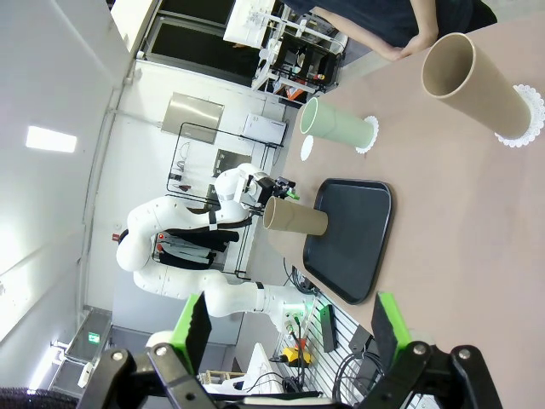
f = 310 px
The point at [192, 146] appears at a camera distance of 4.38 metres.
The point at [232, 236] appears at a camera distance of 4.42 metres.
distance from the point at [220, 254] to the point at [384, 117] is roughly 4.27 metres
From the viewpoint of this photo, the point at [66, 321] is 3.55 metres away.
